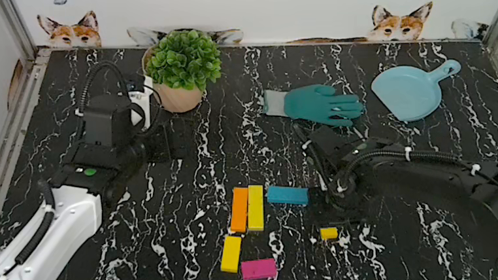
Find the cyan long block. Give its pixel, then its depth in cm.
(297, 195), 94.6 cm
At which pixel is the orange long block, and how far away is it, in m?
(239, 199), 0.960 m
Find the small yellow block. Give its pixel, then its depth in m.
(232, 246), 0.900 m
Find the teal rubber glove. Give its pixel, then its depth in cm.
(326, 105), 110.2 cm
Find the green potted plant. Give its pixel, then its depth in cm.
(180, 71), 97.2 cm
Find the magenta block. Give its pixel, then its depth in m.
(257, 269), 0.877 m
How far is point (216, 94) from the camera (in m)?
1.149
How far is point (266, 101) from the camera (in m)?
1.125
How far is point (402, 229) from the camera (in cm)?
92.9
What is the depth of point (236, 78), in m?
1.177
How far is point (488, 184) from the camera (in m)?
0.526
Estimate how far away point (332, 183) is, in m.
0.722
